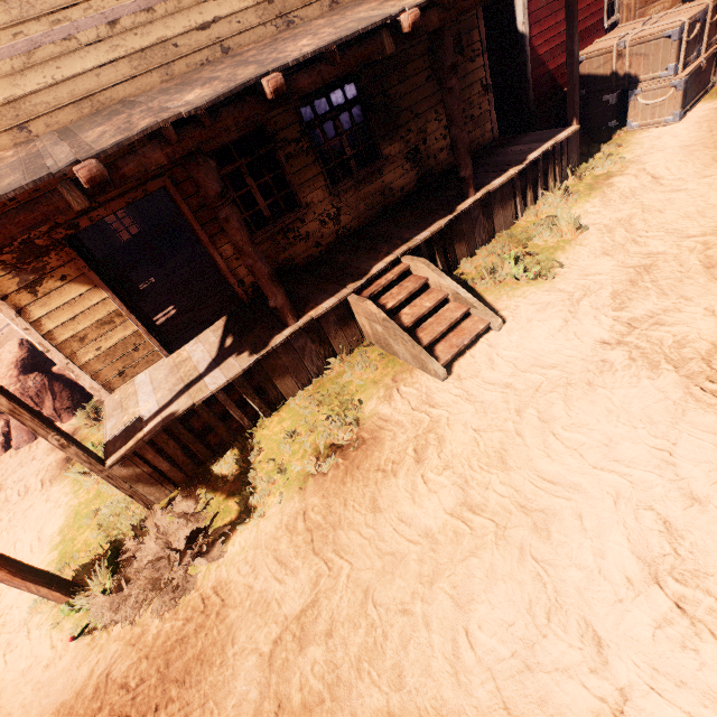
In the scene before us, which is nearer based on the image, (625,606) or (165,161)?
(625,606)

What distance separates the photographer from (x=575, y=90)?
691cm

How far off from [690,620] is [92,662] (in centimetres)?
525

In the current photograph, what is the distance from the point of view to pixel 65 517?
561 centimetres

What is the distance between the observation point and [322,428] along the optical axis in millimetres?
4949

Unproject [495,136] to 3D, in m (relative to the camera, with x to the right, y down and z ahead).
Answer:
(3.29, -5.33, 8.59)

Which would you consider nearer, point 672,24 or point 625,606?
point 625,606

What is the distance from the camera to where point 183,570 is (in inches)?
154

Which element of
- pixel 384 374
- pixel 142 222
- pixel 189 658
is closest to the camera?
pixel 189 658

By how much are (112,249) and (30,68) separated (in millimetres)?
10403

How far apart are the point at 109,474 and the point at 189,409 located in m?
1.25

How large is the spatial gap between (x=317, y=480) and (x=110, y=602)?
2.41 metres

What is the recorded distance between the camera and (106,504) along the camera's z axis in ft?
17.4

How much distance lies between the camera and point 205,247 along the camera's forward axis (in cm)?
603

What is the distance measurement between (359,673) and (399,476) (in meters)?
1.70

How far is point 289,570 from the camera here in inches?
143

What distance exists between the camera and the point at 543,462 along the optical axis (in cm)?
346

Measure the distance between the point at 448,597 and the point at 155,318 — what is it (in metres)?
7.98

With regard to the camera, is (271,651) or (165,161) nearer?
(271,651)

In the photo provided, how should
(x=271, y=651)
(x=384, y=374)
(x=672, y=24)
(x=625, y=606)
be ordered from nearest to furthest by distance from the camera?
(x=625, y=606) < (x=271, y=651) < (x=384, y=374) < (x=672, y=24)

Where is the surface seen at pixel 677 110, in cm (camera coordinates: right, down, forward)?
(689, -536, 775)

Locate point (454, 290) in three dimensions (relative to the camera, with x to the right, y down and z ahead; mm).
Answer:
(1406, -995, 5262)

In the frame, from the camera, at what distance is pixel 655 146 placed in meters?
7.46
